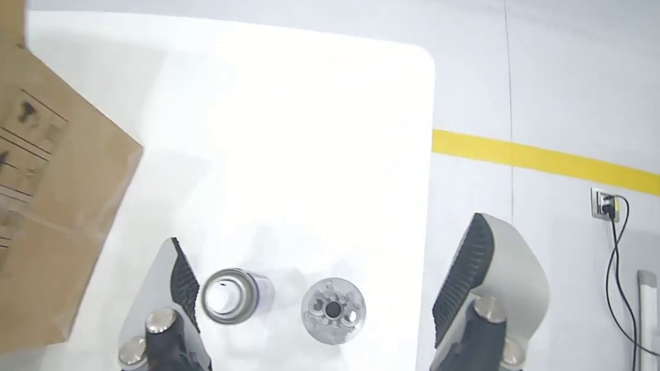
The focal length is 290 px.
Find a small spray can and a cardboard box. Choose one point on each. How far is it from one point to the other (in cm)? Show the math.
Small spray can: pixel (233, 296), depth ≈ 20.2 cm
Cardboard box: pixel (45, 169), depth ≈ 22.5 cm
Offset across the image ≈ 19.2 cm
Depth offset = 22.5 - 20.2 = 2.3 cm
Straight-line distance = √(offset across the image² + depth offset²) = √(19.2² + 2.3²) = 19.3 cm
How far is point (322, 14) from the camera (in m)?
1.22
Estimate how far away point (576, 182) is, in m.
1.00
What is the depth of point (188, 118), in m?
0.35
